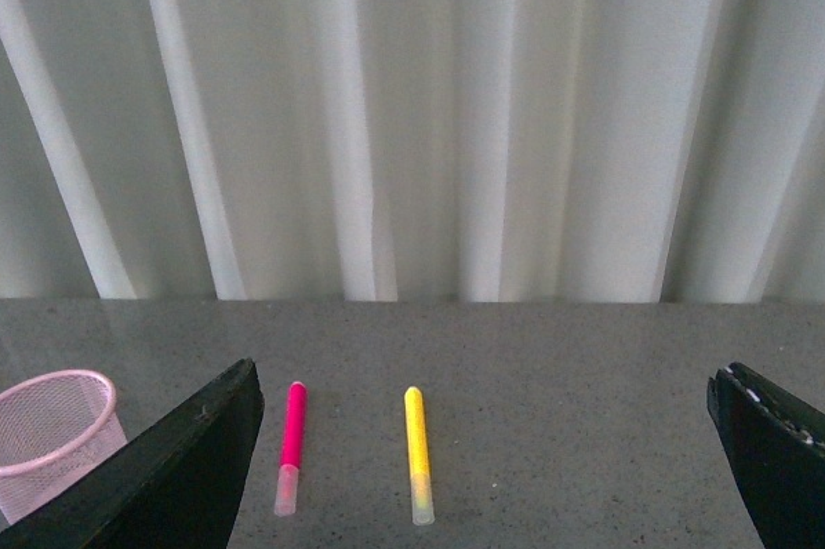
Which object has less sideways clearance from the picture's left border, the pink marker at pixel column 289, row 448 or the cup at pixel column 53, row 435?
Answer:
the cup
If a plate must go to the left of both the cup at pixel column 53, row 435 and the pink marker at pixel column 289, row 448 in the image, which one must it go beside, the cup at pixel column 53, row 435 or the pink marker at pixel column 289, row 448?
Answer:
the cup
